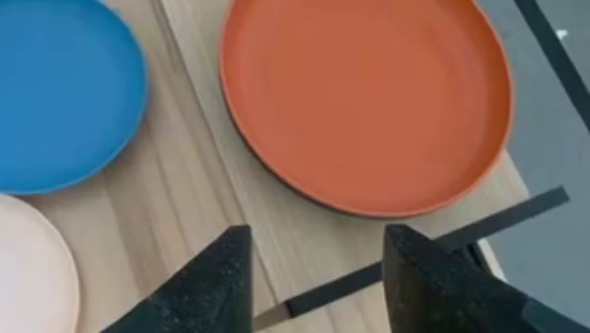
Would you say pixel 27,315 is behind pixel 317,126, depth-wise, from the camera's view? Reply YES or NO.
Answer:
YES
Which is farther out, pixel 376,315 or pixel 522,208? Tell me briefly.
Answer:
Pixel 376,315, by depth.
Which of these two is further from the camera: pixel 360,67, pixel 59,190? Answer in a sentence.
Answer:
I'd go with pixel 59,190.
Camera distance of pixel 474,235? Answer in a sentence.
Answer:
The camera is 40.2 centimeters from pixel 474,235.
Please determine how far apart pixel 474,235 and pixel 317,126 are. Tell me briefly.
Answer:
roughly 13.1 centimeters
